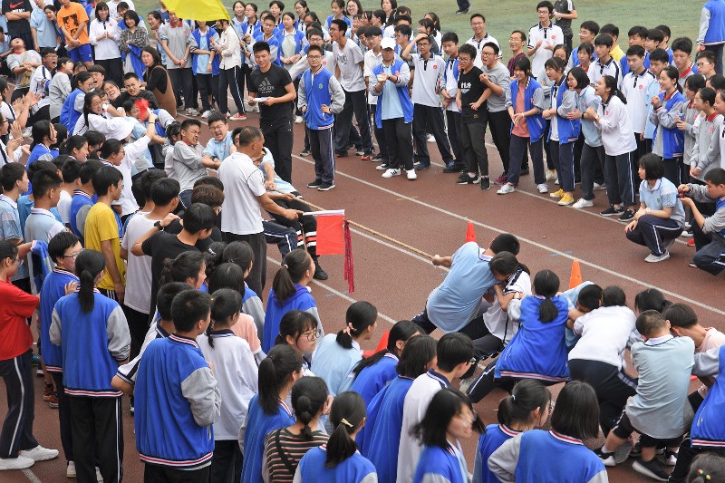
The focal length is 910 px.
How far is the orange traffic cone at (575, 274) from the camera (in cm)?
882.0
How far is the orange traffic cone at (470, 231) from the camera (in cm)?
919.5
